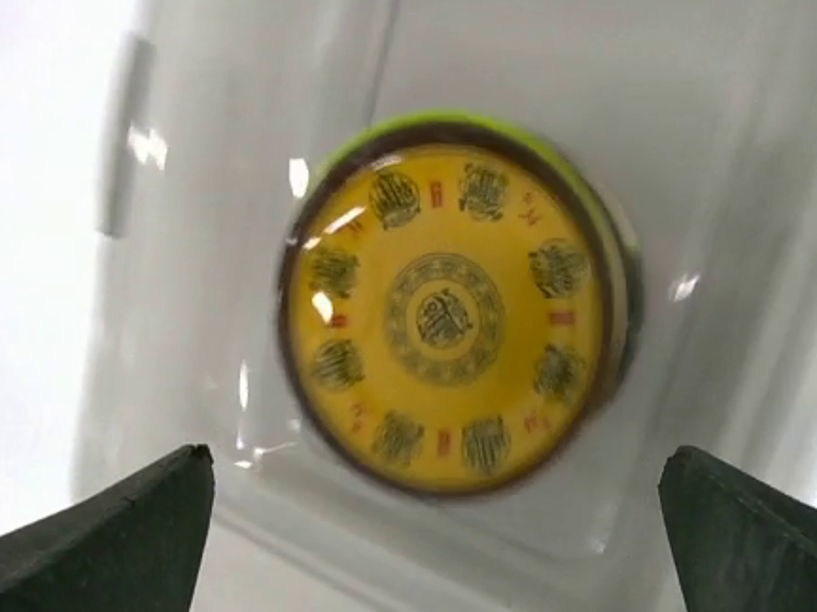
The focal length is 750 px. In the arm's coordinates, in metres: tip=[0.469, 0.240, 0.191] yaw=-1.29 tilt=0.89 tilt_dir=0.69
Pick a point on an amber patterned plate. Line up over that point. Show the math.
Amber patterned plate: at (441, 320)
Where the gripper would land: (646, 371)
Gap right in the image ~ -0.072 m
Gap up in the image ~ 0.024 m
Image right, in the arm's axes = (cos(yaw), sin(yaw)) = (cos(-1.29), sin(-1.29)) = (0.277, -0.961)
Image up, in the arm's axes = (-sin(yaw), cos(yaw)) = (0.961, 0.277)
Move = gap right * image right + gap up * image up = -0.072 * (0.277, -0.961) + 0.024 * (0.961, 0.277) = (0.003, 0.076) m
Goal = tip + move = (0.469, 0.240) + (0.003, 0.076) = (0.472, 0.316) m
Distance to move = sqrt(0.003**2 + 0.076**2) = 0.076 m
Lined up already (within 0.02 m)? 0.076 >= 0.02, so no
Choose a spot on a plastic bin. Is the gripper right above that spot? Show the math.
Plastic bin: at (456, 4)
Where the gripper would land: (646, 371)
Gap right in the image ~ -0.093 m
Gap up in the image ~ 0.179 m
Image right, in the arm's axes = (cos(yaw), sin(yaw)) = (cos(-1.29), sin(-1.29)) = (0.277, -0.961)
Image up, in the arm's axes = (-sin(yaw), cos(yaw)) = (0.961, 0.277)
Move = gap right * image right + gap up * image up = -0.093 * (0.277, -0.961) + 0.179 * (0.961, 0.277) = (0.146, 0.139) m
Goal = tip + move = (0.469, 0.240) + (0.146, 0.139) = (0.615, 0.379) m
Distance to move = sqrt(0.146**2 + 0.139**2) = 0.202 m
Lined up (within 0.02 m)? 0.202 >= 0.02, so no
